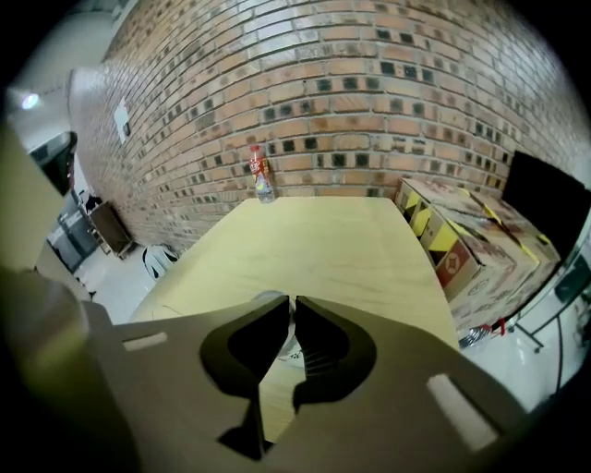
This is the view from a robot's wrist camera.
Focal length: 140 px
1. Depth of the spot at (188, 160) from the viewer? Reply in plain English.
The spot at (188, 160) sits about 20.6 inches away.
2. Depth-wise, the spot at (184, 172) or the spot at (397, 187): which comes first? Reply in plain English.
The spot at (397, 187) is closest.
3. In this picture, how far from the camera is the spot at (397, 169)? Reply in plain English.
The camera is 14.8 inches from the spot at (397, 169).
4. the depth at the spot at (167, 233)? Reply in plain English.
40.0 inches, roughly.
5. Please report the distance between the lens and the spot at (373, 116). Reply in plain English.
About 12.0 inches.
